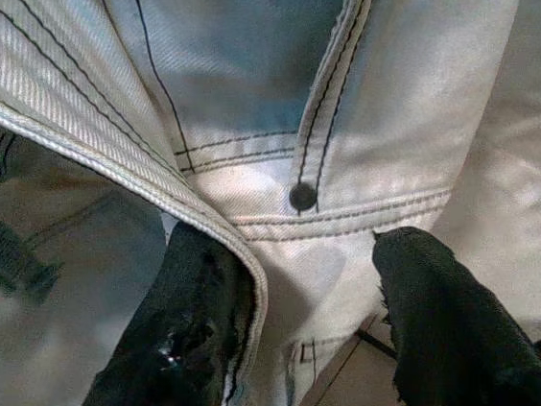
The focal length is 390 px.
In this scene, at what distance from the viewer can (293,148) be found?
100 mm

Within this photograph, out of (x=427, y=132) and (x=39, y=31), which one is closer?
(x=39, y=31)

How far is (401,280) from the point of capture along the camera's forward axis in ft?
0.28

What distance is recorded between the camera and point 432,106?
100 mm

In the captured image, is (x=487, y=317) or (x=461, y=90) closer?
(x=487, y=317)

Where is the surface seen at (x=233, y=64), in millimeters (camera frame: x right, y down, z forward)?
(-9, -34, 96)

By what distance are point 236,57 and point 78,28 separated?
0.113 feet

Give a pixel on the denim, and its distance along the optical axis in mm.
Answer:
(262, 71), 96 mm

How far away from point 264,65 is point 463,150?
63 mm

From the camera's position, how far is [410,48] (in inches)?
3.53

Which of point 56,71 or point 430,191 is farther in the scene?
point 430,191

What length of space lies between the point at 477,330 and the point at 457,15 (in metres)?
0.07

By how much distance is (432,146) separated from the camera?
0.11 m

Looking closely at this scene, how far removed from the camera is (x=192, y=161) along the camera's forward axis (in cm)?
10.1

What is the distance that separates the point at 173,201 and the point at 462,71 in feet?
0.26

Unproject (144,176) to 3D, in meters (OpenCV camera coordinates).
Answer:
(-0.025, -0.005, 0.077)

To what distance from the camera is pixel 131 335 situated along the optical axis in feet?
0.20

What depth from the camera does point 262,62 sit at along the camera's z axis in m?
0.09
